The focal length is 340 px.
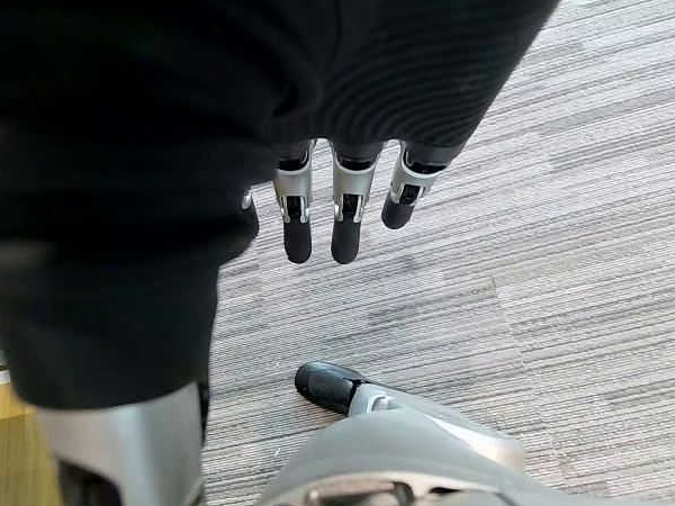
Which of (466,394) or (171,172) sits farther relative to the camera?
(466,394)

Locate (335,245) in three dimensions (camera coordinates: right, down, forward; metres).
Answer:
(-0.001, -0.004, 0.176)

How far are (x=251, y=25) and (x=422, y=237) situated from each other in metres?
0.535

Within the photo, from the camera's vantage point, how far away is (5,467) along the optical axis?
1.050 feet

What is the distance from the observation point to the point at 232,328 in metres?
0.570

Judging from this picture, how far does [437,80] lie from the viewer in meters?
0.065

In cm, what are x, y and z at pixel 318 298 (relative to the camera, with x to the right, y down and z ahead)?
(-3.1, 7.6, 55.9)

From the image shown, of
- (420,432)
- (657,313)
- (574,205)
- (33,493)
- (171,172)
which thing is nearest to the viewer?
(171,172)

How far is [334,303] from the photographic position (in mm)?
551

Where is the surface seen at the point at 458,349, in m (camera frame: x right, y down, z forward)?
(0.175, 0.140, 0.492)

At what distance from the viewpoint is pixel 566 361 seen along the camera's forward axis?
461 mm

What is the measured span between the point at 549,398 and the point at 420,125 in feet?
1.660

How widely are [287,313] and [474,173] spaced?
1.262ft

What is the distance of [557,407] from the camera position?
0.445 m

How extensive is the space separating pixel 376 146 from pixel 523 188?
538 mm

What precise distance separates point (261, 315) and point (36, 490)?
0.345 m

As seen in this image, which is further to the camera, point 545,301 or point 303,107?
point 545,301

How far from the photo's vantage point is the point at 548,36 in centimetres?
62.9

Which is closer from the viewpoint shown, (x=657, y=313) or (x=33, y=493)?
(x=33, y=493)

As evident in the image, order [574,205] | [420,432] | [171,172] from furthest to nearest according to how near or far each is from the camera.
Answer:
[574,205]
[420,432]
[171,172]

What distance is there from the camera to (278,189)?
0.121 m

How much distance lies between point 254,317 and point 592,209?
0.547 m

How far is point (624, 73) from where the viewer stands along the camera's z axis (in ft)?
1.898
